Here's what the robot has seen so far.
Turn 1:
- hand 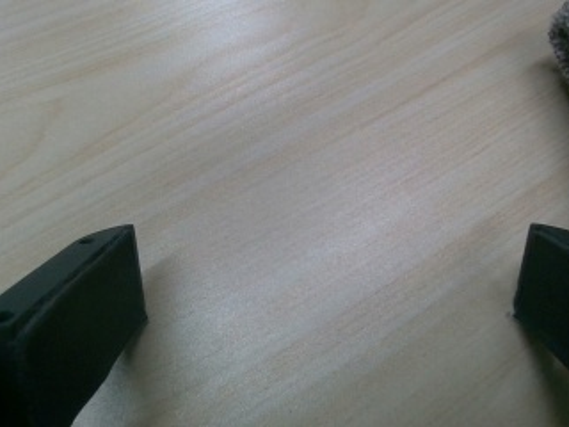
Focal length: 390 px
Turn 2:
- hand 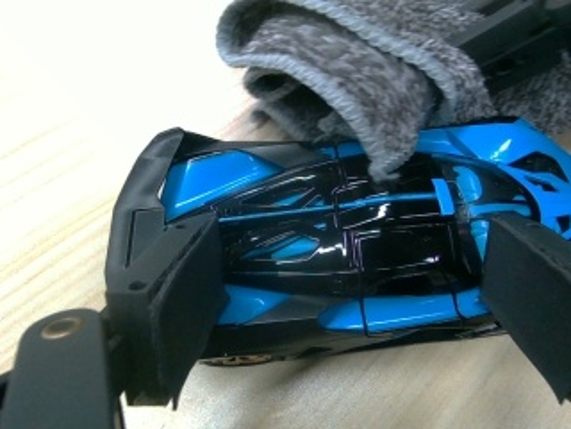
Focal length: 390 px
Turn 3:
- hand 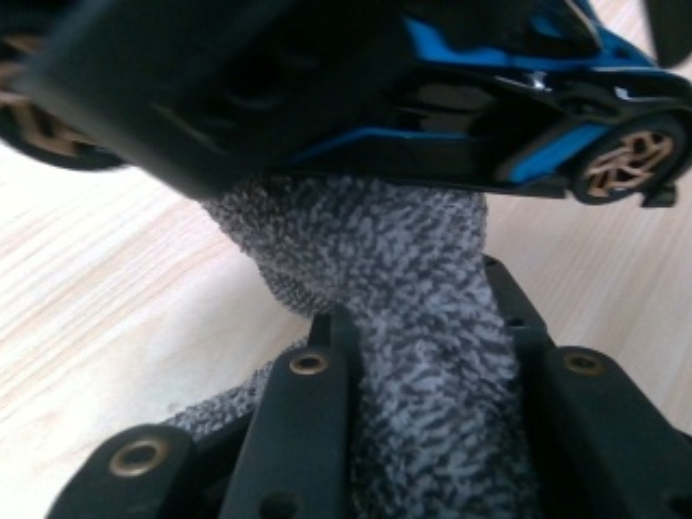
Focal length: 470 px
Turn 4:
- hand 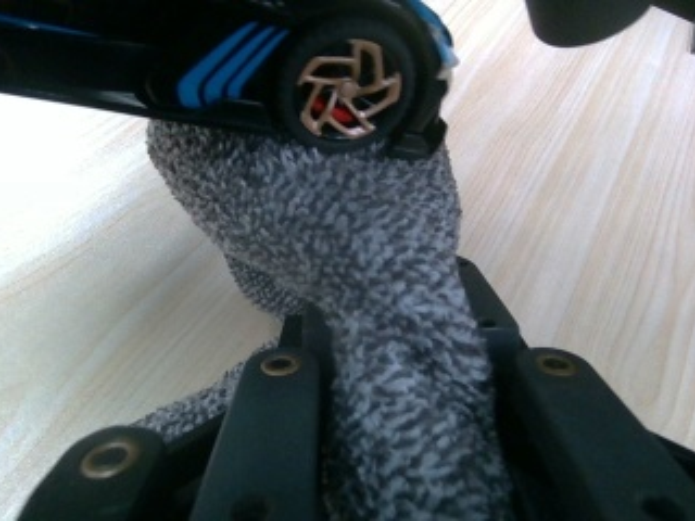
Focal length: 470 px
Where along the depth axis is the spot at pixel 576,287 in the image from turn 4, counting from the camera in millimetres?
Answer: 184 mm
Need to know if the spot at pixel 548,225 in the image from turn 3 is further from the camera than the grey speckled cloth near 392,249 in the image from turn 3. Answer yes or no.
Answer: yes
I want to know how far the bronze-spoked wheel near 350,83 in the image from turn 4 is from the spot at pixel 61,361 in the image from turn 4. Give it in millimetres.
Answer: 124 mm
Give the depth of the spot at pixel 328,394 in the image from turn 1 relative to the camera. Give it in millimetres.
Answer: 92 mm
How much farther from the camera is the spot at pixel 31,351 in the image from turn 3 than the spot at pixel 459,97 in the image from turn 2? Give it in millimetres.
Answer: 45 mm
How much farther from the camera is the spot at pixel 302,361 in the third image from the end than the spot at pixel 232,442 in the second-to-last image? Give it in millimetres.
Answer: 47 mm
